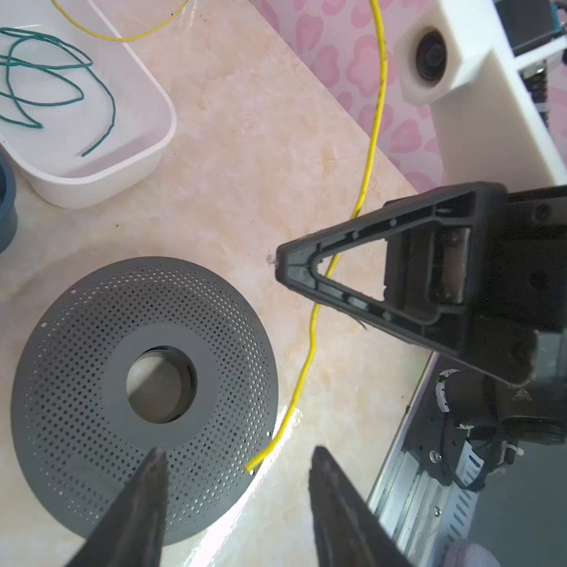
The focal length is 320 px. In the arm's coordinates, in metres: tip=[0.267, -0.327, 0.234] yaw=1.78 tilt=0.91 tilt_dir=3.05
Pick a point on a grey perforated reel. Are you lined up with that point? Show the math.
Grey perforated reel: at (99, 367)
Where the gripper would land if lowered vertically: (146, 437)
Offset right in the picture: about -0.046 m
Offset up in the picture: about 0.048 m
Picture right, in the arm's axes = (cos(yaw), sin(yaw)) = (cos(1.78), sin(1.78)) = (-0.208, 0.978)
Picture up, in the arm's axes = (-sin(yaw), cos(yaw)) = (-0.978, -0.208)
Move = offset right * picture right + offset up * picture up = -0.046 * (-0.208, 0.978) + 0.048 * (-0.978, -0.208) = (-0.037, -0.055) m
Target = tip + move = (0.267, -0.327) + (-0.037, -0.055) = (0.230, -0.382) m
Length of the move = sqrt((-0.037)^2 + (-0.055)^2) = 0.066 m
Lined up (within 0.02 m)? 0.066 >= 0.02, so no
